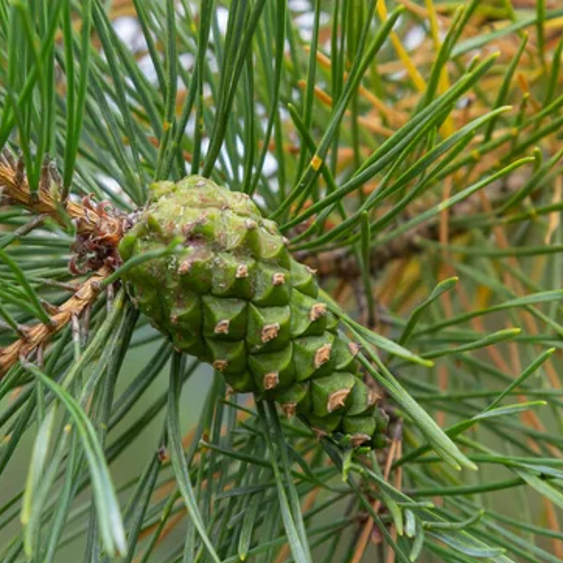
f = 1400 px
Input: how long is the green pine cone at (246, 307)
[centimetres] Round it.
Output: 5 centimetres
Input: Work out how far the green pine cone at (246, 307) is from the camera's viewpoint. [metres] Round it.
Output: 0.19 metres
